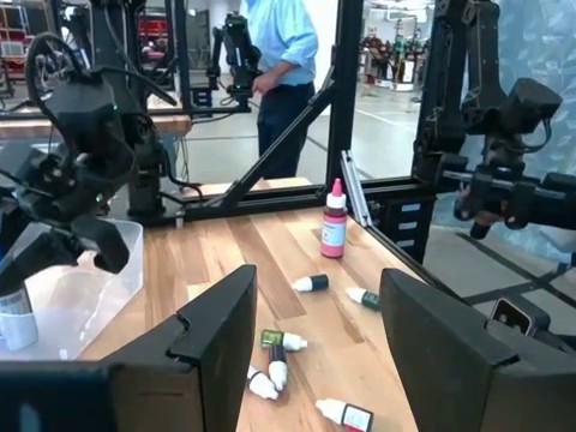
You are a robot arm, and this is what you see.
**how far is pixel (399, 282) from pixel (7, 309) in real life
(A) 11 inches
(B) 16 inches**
B

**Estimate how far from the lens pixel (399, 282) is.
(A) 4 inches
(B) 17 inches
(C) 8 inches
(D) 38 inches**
A

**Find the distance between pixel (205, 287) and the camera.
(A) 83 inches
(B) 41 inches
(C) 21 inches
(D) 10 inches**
C

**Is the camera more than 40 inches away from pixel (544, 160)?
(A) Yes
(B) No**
A

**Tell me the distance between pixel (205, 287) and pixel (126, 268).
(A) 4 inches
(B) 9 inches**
A

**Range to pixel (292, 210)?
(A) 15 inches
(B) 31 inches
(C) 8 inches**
B

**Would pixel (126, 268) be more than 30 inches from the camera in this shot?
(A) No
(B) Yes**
A

